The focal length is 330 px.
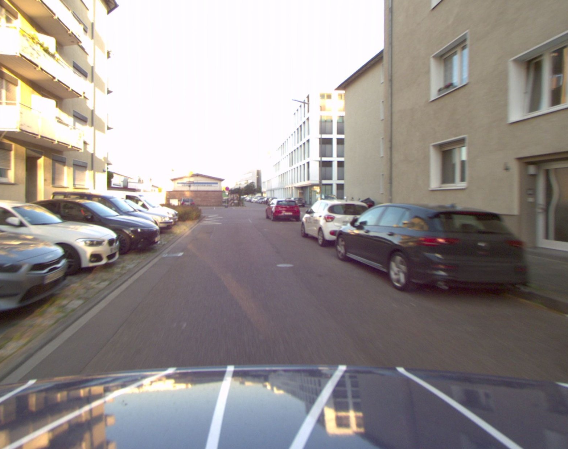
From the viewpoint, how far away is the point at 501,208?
9.49 meters

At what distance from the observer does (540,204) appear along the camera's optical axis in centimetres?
886

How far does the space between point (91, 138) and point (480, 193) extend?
2019 cm

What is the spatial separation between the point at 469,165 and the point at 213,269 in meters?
7.95

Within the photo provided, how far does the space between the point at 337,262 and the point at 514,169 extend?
4777 millimetres

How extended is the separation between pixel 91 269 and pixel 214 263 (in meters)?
3.04

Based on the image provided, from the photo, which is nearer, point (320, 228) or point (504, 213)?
point (504, 213)

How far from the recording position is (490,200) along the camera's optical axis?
32.2 ft

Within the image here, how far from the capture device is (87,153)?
18.4 meters

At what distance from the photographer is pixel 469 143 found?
10.4 metres

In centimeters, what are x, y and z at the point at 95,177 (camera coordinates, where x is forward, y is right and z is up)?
(1986, -1250, 306)

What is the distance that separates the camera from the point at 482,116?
32.5 feet

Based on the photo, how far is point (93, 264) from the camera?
605 cm

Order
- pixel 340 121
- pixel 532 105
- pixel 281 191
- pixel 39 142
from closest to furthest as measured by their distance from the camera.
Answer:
pixel 532 105 < pixel 39 142 < pixel 340 121 < pixel 281 191

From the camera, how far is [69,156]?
16217mm

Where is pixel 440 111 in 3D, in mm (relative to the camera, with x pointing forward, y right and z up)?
(11645, 4984, 3748)

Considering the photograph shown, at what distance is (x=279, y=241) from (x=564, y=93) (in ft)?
29.4

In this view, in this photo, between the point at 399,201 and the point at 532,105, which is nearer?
the point at 532,105

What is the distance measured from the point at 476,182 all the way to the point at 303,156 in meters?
46.1

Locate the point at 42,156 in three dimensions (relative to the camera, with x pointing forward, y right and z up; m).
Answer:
(13.74, -11.48, 3.15)

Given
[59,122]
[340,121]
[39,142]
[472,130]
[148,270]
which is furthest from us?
[340,121]

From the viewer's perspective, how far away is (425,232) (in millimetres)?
5652

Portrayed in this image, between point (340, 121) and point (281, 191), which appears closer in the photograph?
point (340, 121)
